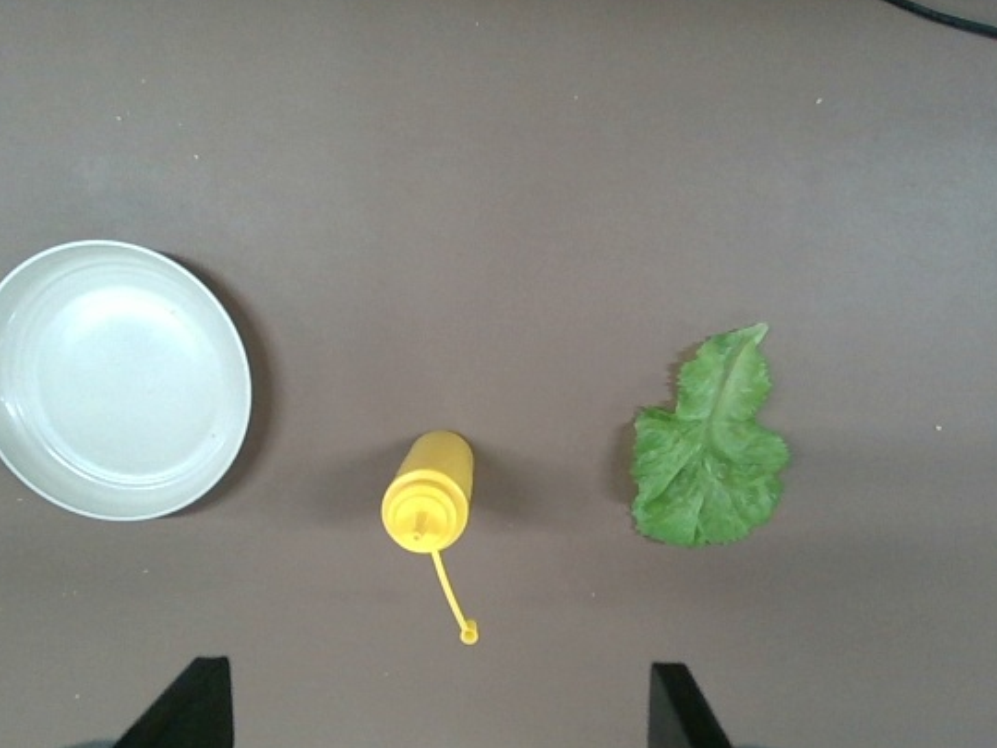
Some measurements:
[request] What's the lettuce leaf's width?
A) 0.049 m B) 0.097 m
[reply] B)
[request] What is the distance between the camera and the plate?
A) 0.519 m B) 0.245 m C) 1.097 m
[reply] A)
[request] The length of the lettuce leaf is what?
A) 0.328 m B) 0.152 m
[reply] B)
[request] Could you estimate how far the lettuce leaf is from the camera?
A) 0.519 m B) 0.263 m
[reply] A)
[request] How far into the scene is the yellow squeeze bottle, counting from the camera?
A) 0.769 m B) 0.380 m C) 0.188 m D) 1.558 m
[reply] B)
